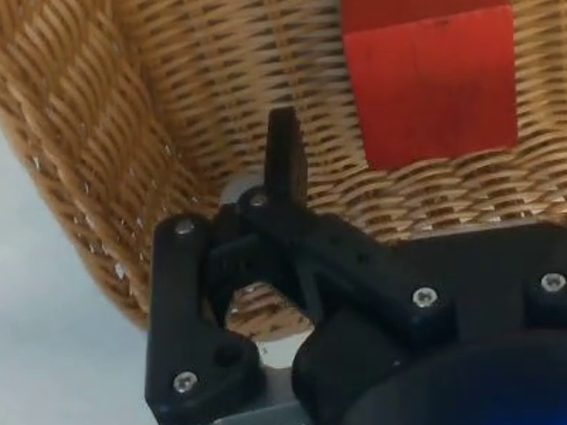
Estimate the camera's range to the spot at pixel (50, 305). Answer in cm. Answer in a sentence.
Measured from the camera, the spot at pixel (50, 305) is 41.0 centimeters away.

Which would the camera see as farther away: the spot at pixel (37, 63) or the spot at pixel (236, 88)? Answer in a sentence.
Of the spot at pixel (37, 63) and the spot at pixel (236, 88), the more distant from the viewpoint is the spot at pixel (236, 88).

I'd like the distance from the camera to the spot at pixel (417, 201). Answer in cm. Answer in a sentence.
Relative to the camera, the spot at pixel (417, 201) sits at a depth of 33.2 centimeters.

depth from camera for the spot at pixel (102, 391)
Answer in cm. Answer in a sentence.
The spot at pixel (102, 391) lies at roughly 44.9 centimeters from the camera.

